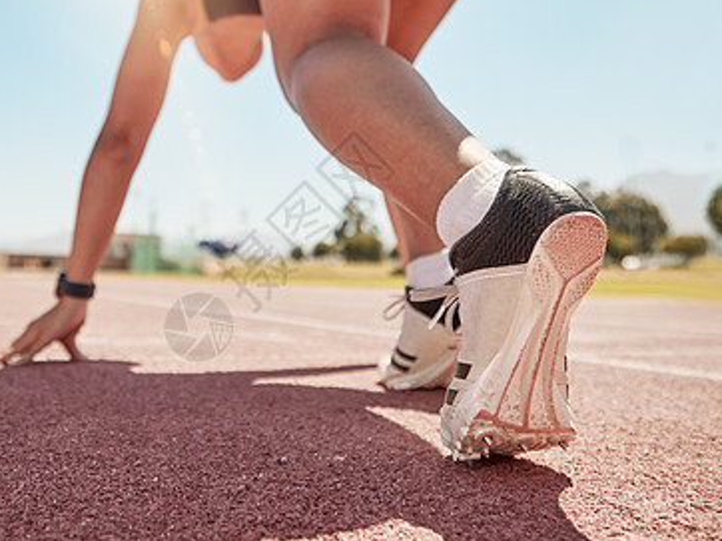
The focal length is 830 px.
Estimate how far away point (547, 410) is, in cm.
71.4
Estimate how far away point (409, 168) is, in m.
0.776
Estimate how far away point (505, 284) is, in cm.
71.6
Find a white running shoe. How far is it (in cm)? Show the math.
Pixel: (519, 316)
Endpoints: (493, 452), (547, 176)
Size in pixels = √((547 - 493)² + (452 - 176)²) = 281 px
Physical size ≈ 24.0 cm
Distance = focal length × physical size / size in pixels = 830 × 24.0 / 281 = 70.9 cm
